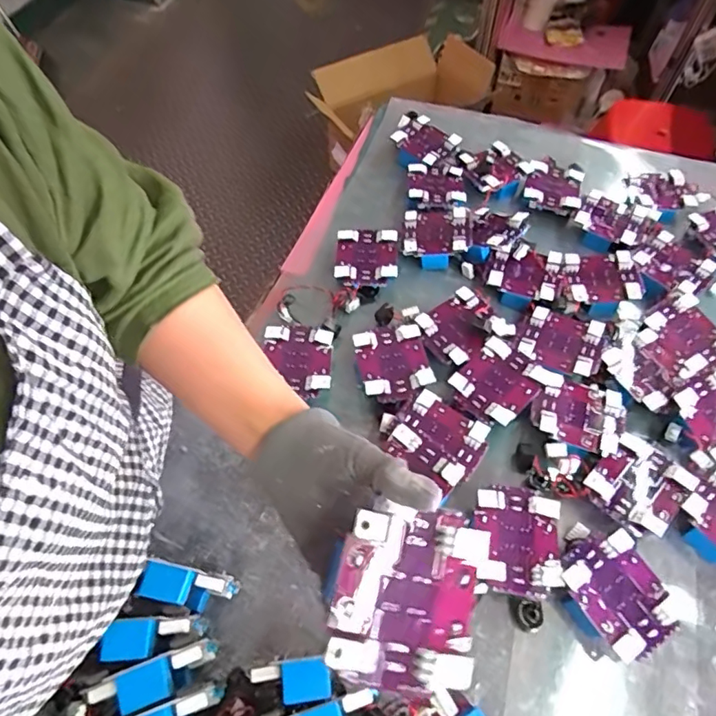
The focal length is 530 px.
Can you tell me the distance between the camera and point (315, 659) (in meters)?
0.41

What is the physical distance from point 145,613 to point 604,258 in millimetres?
674

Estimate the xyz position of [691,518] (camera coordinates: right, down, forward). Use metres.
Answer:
(0.335, 0.161, 0.527)

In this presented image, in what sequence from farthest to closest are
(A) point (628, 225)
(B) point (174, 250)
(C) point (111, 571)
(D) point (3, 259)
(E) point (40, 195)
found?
(A) point (628, 225), (B) point (174, 250), (C) point (111, 571), (E) point (40, 195), (D) point (3, 259)

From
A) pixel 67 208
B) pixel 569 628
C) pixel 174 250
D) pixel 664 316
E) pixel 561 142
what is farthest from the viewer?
pixel 561 142

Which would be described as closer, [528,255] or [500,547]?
[500,547]

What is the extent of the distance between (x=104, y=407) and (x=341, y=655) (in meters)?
0.19

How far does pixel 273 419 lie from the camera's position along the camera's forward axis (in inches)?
14.41

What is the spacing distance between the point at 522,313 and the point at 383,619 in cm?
48.8

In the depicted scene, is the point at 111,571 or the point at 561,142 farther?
the point at 561,142

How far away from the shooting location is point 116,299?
343 mm

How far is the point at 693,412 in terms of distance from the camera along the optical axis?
1.926 feet

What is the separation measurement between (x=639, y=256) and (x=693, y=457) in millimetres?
283

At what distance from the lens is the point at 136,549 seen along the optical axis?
364 mm

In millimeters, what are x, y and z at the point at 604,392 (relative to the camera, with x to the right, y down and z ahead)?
(284, 40, 606)

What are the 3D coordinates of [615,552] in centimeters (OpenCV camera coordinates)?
(24.6, 18.6, 50.2)

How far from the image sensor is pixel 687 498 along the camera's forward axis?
1.749 ft

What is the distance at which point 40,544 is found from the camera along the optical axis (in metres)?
0.24

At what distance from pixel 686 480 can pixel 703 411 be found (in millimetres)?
96

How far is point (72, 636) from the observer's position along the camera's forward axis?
29.7 centimetres

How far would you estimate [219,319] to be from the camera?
38.8 cm

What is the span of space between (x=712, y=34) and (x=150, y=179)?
1686 mm
